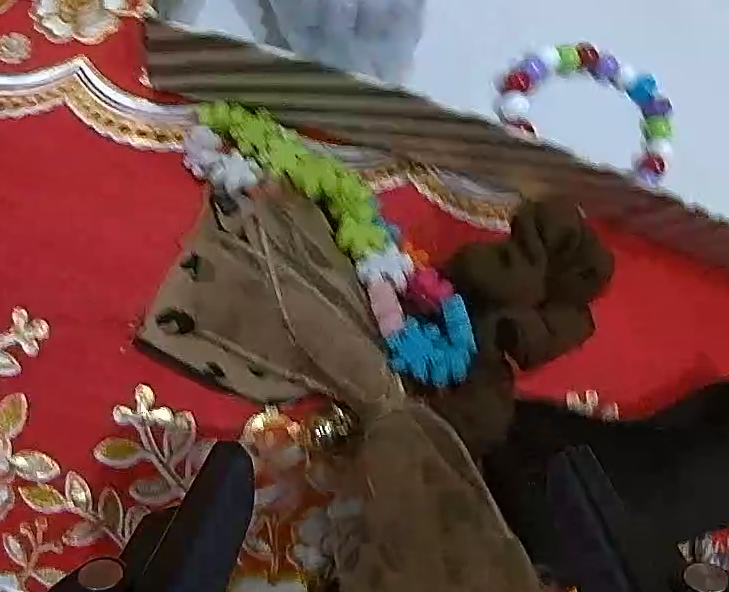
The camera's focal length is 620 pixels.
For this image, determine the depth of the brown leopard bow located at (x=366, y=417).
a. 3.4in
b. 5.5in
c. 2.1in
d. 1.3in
b.
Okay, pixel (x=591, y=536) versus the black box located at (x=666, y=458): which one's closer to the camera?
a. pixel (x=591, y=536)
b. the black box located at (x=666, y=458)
a.
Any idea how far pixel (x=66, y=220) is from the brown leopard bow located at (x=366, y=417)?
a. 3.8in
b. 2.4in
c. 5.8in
a.
